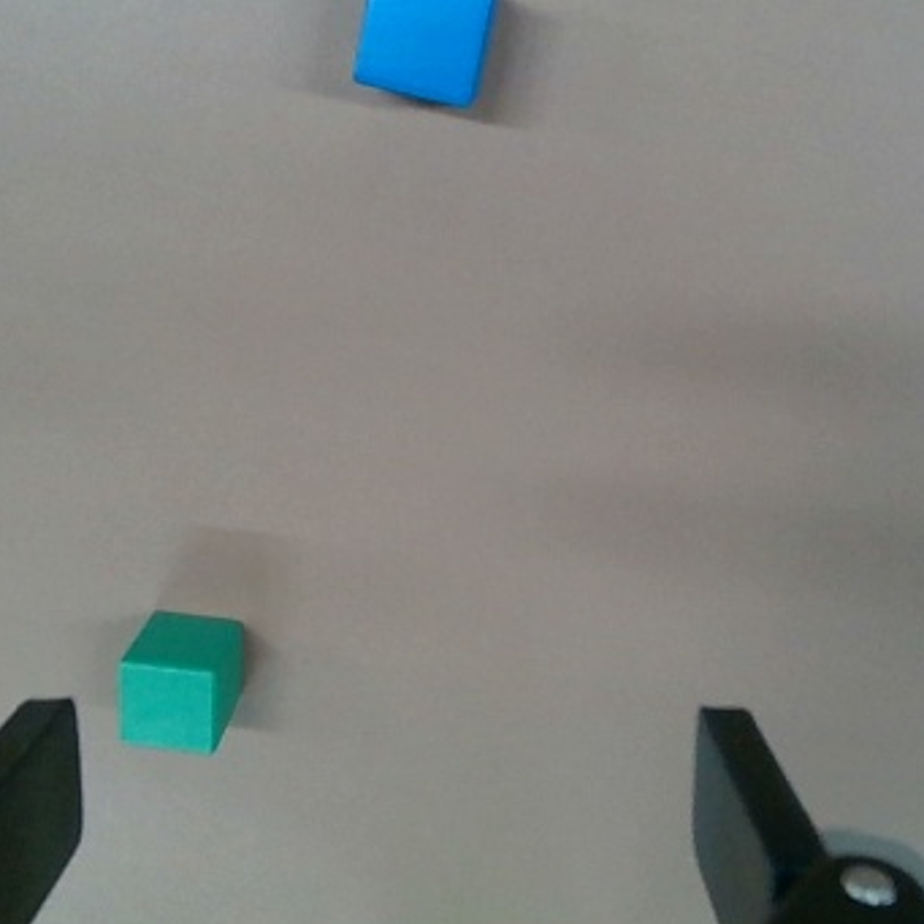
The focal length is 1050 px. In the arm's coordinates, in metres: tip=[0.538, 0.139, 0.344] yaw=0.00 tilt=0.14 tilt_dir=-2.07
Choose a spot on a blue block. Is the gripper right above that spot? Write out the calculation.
Blue block: pixel (426, 20)
Going straight down, the gripper lands at: (487, 298)
Error right in the picture ≈ -0.021 m
Error up in the picture ≈ 0.126 m
Picture right, in the arm's axes = (cos(yaw), sin(yaw)) = (cos(0.00), sin(0.00)) = (1.000, 0.000)
Picture up, in the arm's axes = (-sin(yaw), cos(yaw)) = (0.000, 1.000)
Move = error right · picture right + error up · picture up = -0.021 · (1.000, 0.000) + 0.126 · (0.000, 1.000) = (-0.021, 0.126) m
New position = tip + move = (0.538, 0.139) + (-0.021, 0.126) = (0.517, 0.265) m
Length of the move = √((-0.021)² + 0.126²) = 0.128 m
Lined up (within 0.02 m)? 0.128 ≥ 0.02, so no
